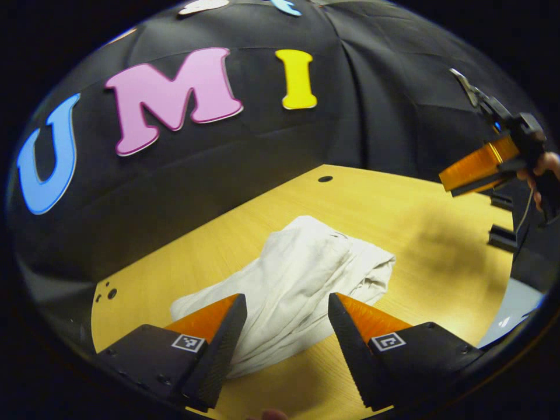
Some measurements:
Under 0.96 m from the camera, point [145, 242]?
Yes

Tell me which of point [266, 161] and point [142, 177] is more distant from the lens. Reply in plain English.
Point [266, 161] is the more distant one.

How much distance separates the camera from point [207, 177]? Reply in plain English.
About 0.473 m.

